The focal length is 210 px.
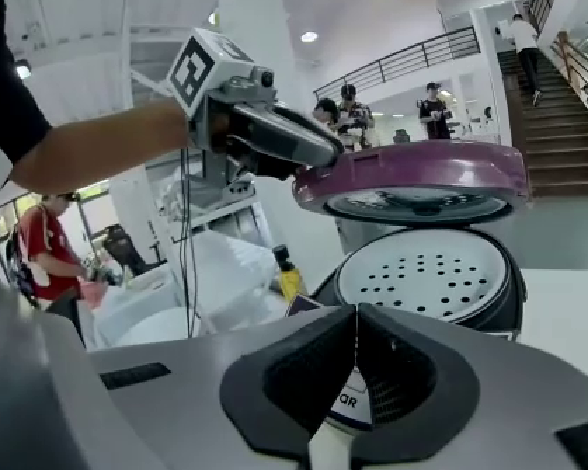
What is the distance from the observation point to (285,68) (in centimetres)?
77.6

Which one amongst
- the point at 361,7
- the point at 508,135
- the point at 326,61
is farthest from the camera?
the point at 326,61

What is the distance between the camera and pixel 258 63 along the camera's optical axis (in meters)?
0.733

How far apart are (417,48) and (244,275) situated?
7.224 m

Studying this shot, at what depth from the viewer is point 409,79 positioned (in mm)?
4571

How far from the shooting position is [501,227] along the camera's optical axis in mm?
1212

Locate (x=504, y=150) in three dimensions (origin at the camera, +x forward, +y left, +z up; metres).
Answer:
(0.104, -0.163, 0.064)

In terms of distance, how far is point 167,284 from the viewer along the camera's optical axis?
1406 mm

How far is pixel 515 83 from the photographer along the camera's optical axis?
2.973 feet

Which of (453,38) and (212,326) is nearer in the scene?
(212,326)

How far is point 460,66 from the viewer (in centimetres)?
326.7

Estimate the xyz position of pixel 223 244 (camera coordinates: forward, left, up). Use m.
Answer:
(1.923, 0.617, -0.092)

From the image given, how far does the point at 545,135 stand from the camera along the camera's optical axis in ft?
4.008

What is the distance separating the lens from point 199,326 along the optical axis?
872 millimetres

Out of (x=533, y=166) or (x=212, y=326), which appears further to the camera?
(x=533, y=166)

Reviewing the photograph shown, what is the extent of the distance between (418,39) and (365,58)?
188.2cm

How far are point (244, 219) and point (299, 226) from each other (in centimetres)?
348.6

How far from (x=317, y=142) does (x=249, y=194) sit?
1005 millimetres

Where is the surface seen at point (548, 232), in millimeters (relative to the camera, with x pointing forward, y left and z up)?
(855, -1836, -65)

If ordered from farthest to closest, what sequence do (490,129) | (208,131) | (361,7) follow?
(361,7)
(490,129)
(208,131)

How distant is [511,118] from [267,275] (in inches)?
96.11

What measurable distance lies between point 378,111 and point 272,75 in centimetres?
744.1

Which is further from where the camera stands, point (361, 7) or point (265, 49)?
point (361, 7)
